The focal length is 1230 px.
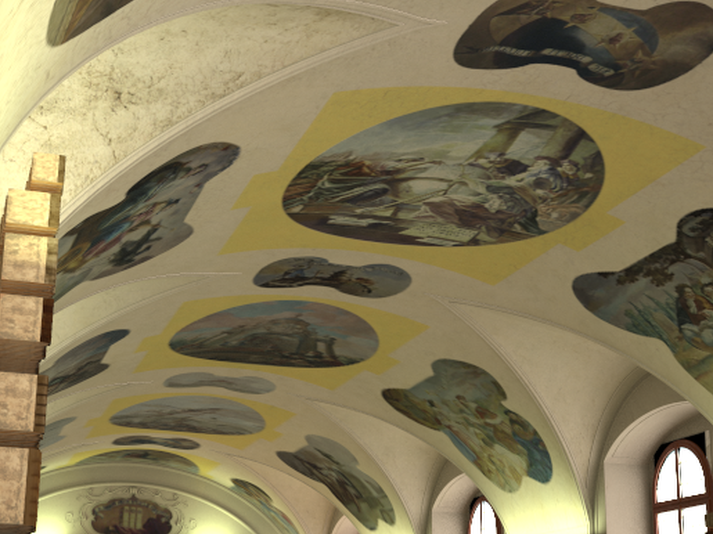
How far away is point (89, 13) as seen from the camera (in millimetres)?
7282

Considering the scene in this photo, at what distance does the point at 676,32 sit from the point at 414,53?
243 cm

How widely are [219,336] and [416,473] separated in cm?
810

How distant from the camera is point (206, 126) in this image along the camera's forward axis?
1193cm

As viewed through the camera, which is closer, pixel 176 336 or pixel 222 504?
pixel 176 336

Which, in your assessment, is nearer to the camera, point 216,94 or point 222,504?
point 216,94

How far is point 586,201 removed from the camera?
50.8 ft

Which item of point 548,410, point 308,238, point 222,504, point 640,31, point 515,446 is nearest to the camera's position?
point 640,31

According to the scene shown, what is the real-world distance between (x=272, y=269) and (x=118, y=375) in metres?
6.79

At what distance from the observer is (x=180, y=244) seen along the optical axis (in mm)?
16020

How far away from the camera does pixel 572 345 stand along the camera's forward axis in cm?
2030

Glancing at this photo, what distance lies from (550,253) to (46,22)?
11412mm

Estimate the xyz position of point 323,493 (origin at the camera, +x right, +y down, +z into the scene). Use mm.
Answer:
(-882, 6032, 32432)

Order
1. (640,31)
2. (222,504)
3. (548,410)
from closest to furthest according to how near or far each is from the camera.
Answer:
(640,31) < (548,410) < (222,504)

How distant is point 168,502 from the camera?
36.7 m

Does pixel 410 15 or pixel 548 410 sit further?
pixel 548 410

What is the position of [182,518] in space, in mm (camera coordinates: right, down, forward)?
(-5307, 7654, 36744)

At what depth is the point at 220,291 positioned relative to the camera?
63.4 ft

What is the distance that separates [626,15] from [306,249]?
23.6ft

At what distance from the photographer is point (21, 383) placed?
24.1ft

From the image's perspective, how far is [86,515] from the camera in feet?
118

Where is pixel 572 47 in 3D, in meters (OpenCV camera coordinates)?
(2.07, -2.11, 12.24)

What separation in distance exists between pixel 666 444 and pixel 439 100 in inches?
422
